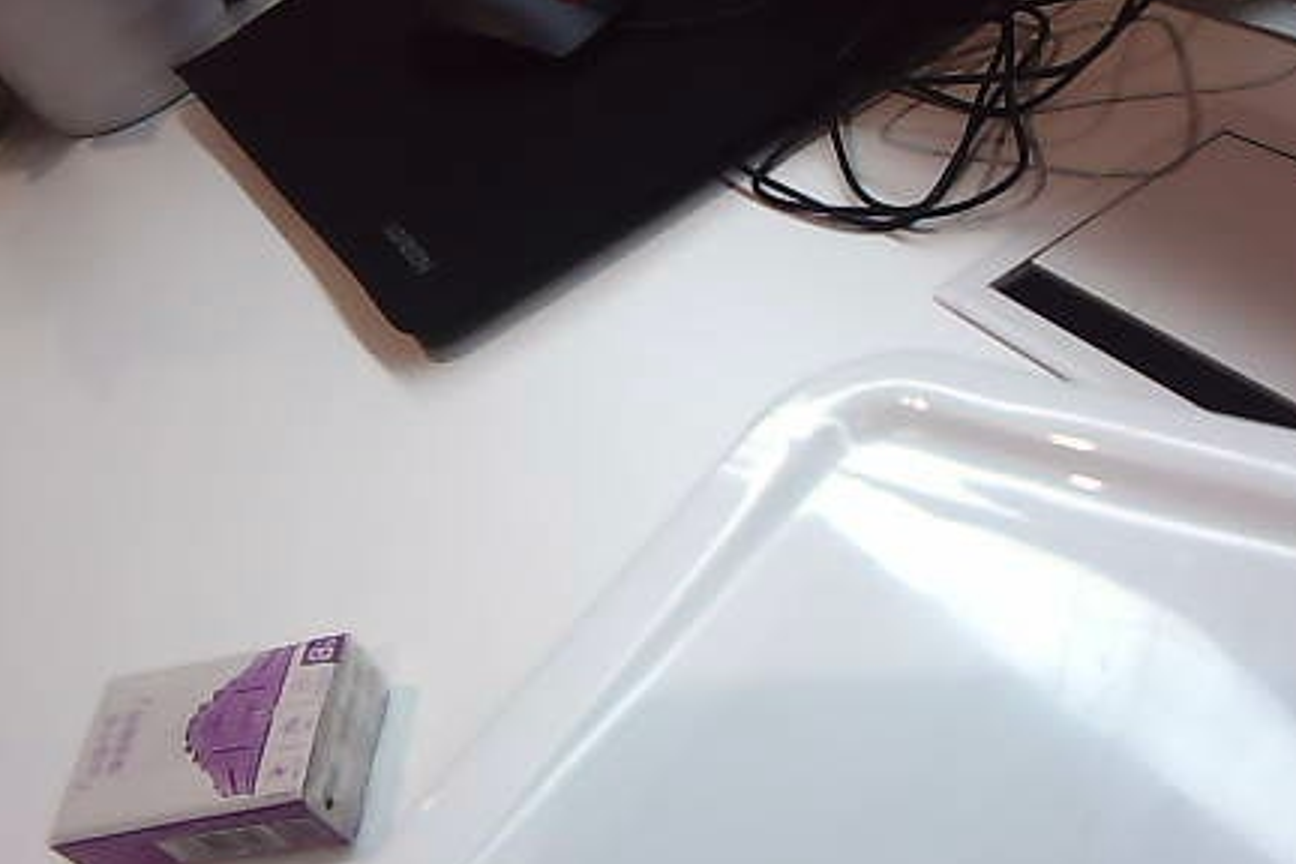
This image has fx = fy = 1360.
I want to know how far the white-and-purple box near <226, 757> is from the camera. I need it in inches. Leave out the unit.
13.6
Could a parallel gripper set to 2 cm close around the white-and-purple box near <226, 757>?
No
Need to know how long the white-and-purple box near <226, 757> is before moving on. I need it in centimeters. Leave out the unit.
8.0
